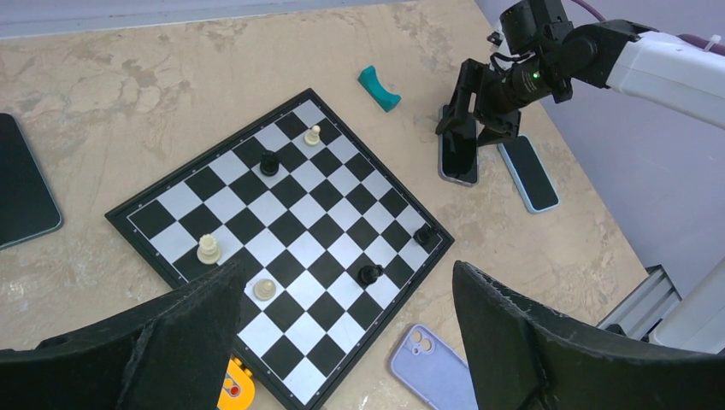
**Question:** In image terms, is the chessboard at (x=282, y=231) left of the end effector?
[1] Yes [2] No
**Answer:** [1] Yes

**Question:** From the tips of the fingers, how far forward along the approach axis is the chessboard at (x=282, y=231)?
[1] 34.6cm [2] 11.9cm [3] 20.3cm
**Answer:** [3] 20.3cm

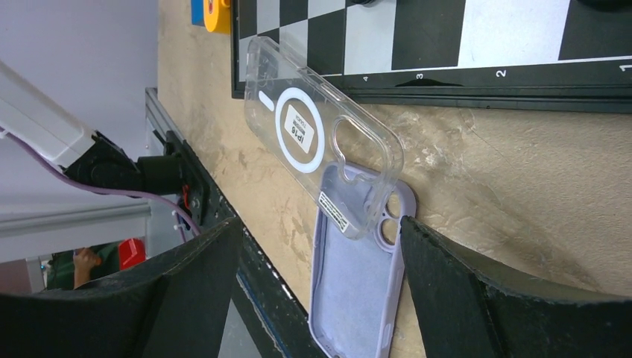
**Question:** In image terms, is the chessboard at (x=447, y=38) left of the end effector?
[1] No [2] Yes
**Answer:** [1] No

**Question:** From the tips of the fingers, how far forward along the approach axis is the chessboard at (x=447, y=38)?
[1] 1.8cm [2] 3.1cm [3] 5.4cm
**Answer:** [3] 5.4cm

